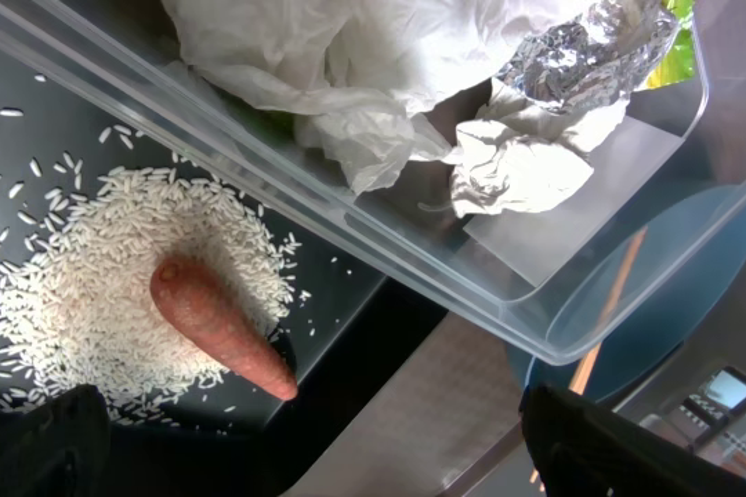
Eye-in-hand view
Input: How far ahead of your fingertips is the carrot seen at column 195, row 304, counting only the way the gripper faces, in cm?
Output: 8.2 cm
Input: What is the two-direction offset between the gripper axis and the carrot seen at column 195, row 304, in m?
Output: Left: 0.046 m, down: 0.028 m
